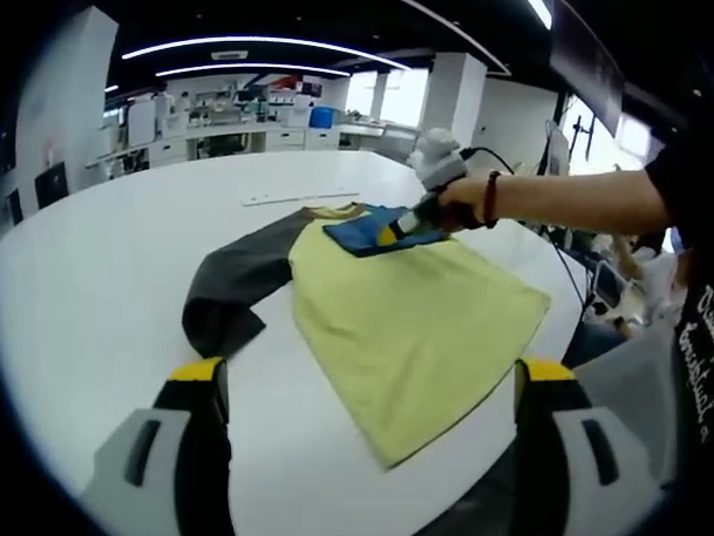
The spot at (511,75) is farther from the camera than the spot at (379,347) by 2.8 meters.
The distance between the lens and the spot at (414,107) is 4.9 meters.
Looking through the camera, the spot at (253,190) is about 0.6 meters away.
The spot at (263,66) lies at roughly 4.6 meters from the camera.
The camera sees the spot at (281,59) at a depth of 4.6 meters.
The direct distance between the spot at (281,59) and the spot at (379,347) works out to 7.4 meters.
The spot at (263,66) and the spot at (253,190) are 6.9 meters apart.
